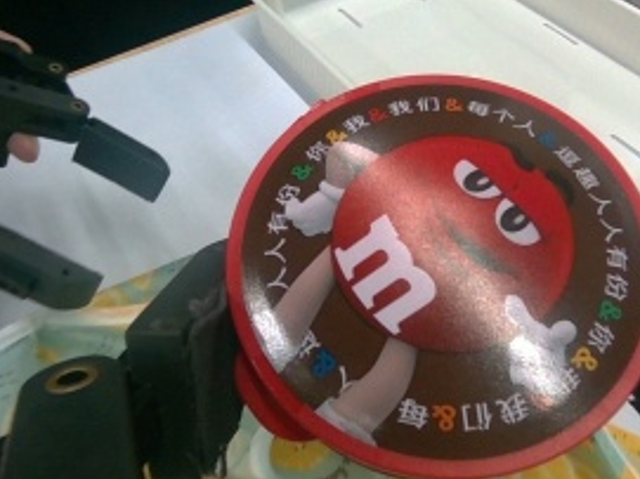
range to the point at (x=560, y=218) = 8 centimeters
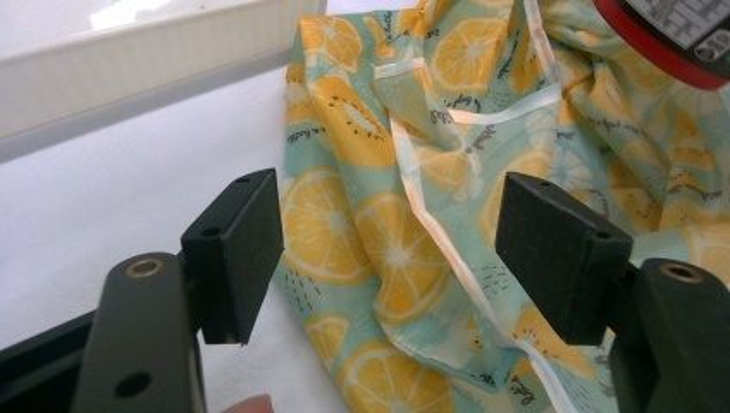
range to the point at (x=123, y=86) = 18 centimeters
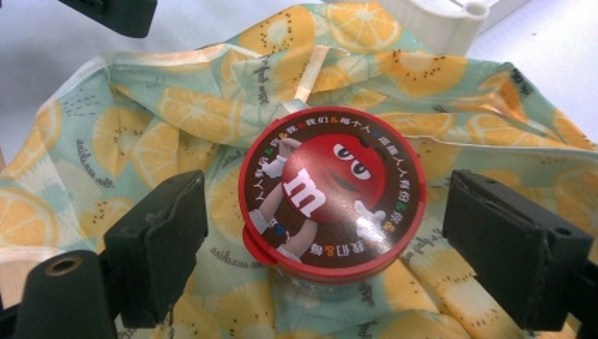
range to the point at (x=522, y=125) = 14 centimeters
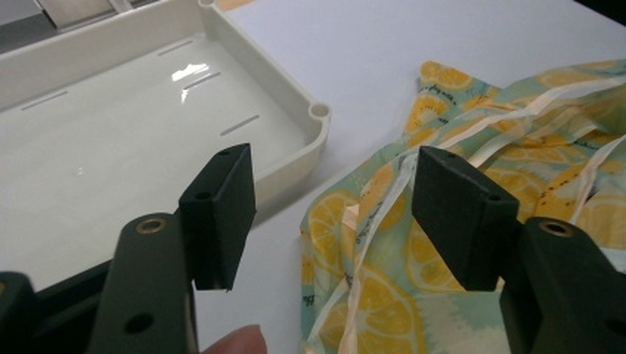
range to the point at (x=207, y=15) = 29 centimeters
